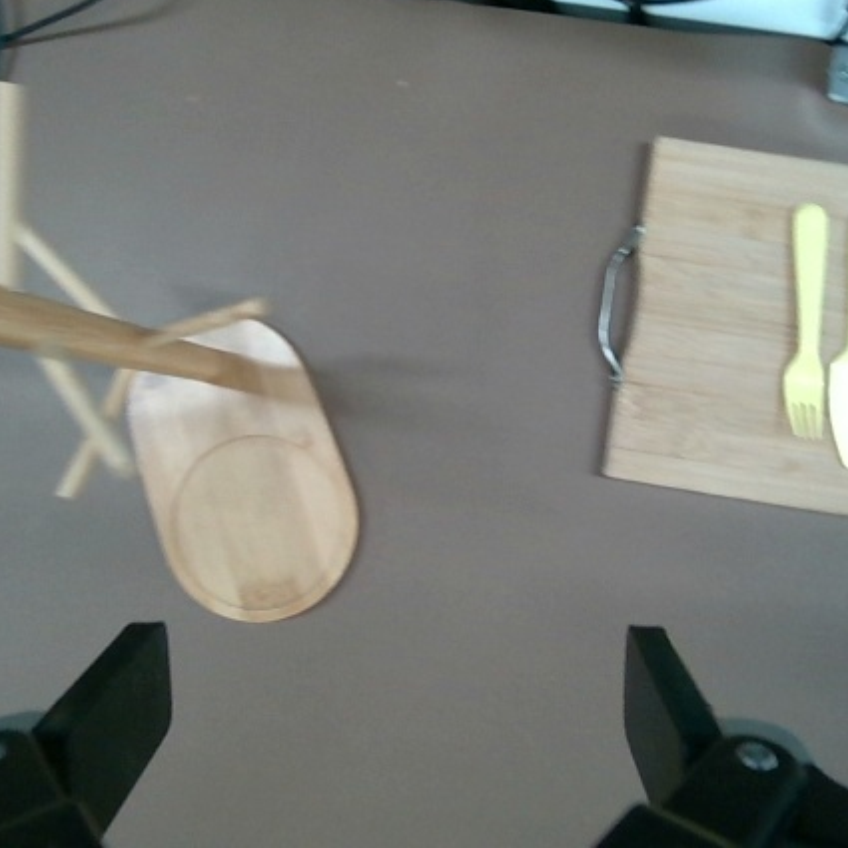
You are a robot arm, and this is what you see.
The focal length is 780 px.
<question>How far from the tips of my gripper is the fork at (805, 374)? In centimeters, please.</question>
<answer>43.5 centimeters</answer>
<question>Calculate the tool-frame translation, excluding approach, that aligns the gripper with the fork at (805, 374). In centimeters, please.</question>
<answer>25.0 centimeters to the right, then 3.4 centimeters up</answer>
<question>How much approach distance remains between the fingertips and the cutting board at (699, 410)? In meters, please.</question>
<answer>0.360 meters</answer>
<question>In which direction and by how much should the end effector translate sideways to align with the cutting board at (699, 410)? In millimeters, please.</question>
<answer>181 millimeters to the right</answer>
